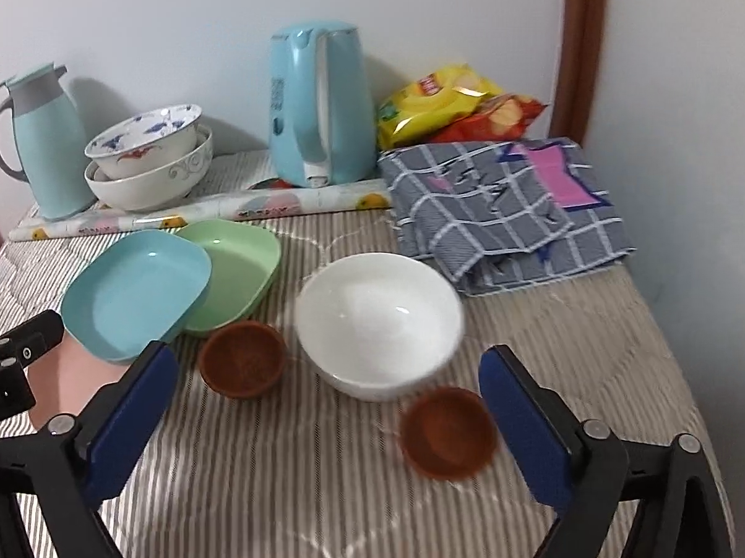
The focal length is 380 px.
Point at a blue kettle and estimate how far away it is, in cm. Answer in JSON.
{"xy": [321, 116], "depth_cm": 37.8}
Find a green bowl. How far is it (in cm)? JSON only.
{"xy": [245, 253], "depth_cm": 38.9}
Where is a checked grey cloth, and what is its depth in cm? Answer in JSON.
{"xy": [479, 208], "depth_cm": 35.2}
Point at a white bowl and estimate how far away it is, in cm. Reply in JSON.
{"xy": [380, 322], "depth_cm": 28.6}
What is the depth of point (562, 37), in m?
0.454
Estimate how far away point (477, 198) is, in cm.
36.0
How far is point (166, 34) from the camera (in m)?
0.451
